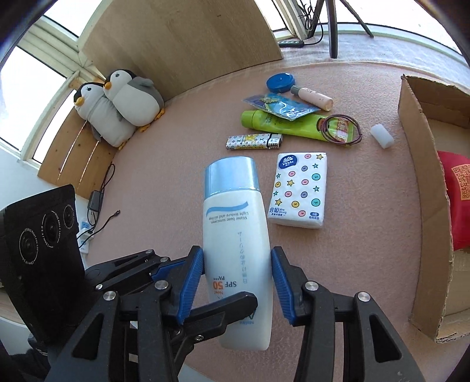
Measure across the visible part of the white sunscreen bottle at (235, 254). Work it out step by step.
Actual size: about 4.5 cm
Opposite edges: (204, 257), (269, 251)
Size in the image = sqrt((269 - 204)^2 + (257 - 251)^2) = 65 px
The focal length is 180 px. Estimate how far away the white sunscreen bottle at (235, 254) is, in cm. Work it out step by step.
Depth = focal length * actual size / size in the image = 180 * 4.5 / 65 = 12.5 cm
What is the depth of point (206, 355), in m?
0.174
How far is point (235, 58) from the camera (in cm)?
32.1
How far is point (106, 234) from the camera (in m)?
0.407
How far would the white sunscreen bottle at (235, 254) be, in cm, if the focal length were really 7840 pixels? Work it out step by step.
Depth = focal length * actual size / size in the image = 7840 * 4.5 / 65 = 542.8 cm
